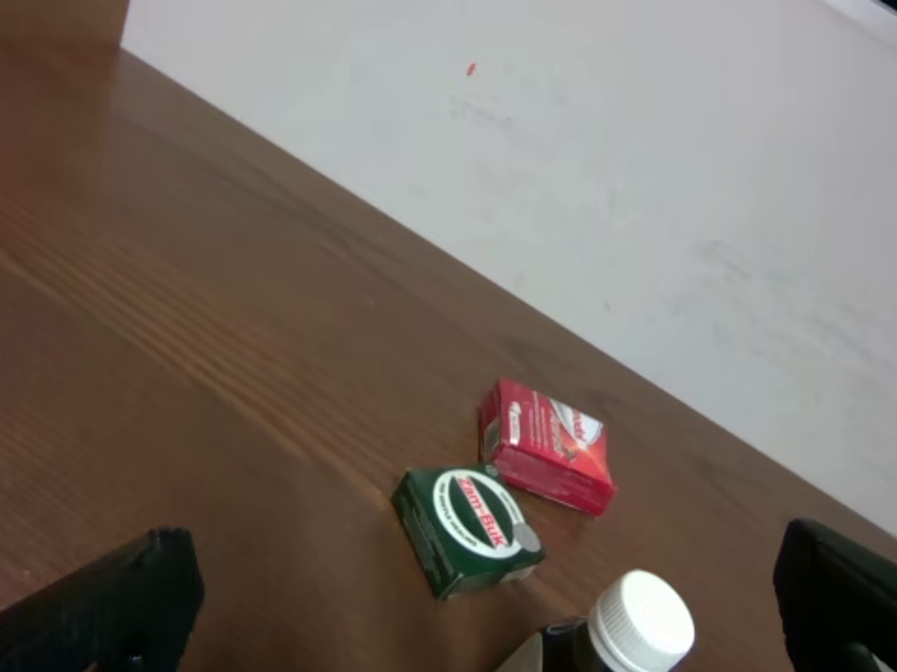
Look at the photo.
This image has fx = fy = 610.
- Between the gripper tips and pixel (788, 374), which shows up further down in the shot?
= the gripper tips
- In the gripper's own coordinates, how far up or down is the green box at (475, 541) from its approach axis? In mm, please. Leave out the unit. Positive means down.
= 151
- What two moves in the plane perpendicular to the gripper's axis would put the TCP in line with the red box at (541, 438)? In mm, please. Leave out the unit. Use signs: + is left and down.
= (-41, 154)
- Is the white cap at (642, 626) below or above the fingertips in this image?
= below
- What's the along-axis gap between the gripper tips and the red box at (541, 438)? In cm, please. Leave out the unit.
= 24.8
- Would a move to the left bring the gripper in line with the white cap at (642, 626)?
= no
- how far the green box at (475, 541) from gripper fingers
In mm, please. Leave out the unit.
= 217
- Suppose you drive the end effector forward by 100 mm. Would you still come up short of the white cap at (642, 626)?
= no
